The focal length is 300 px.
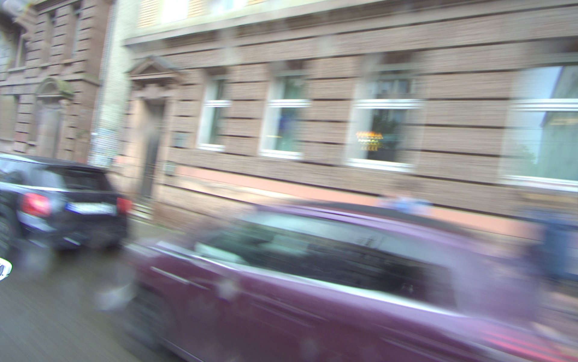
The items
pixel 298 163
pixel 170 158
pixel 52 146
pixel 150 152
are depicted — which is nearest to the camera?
pixel 298 163

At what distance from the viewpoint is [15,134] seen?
559 inches

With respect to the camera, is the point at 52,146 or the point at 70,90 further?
the point at 52,146

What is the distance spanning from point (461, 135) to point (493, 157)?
0.54 m

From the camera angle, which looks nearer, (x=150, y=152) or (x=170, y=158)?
(x=170, y=158)

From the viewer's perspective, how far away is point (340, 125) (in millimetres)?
5467

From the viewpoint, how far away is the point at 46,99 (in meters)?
11.5

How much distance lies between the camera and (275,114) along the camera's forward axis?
686 cm

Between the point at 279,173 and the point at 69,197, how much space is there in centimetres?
348

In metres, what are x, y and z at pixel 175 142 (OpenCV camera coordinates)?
(-2.99, -1.15, 7.70)

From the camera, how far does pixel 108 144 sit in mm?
11587

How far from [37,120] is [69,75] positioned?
3.61 m

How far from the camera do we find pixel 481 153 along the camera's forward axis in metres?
4.34

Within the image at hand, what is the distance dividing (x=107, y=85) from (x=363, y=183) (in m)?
10.9

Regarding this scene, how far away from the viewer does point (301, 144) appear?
5859 mm

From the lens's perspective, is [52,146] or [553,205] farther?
[52,146]

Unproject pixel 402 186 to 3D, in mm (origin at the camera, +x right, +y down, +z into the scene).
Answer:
(1725, -35, 4545)

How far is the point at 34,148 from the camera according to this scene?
1260 cm

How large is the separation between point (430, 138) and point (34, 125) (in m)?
15.2

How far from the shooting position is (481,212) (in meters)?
4.31

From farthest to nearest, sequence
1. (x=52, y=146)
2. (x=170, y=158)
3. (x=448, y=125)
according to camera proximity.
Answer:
(x=52, y=146), (x=170, y=158), (x=448, y=125)

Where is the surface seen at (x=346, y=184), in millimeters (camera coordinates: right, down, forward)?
(1000, -81, 5326)

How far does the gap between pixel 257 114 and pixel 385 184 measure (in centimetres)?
313
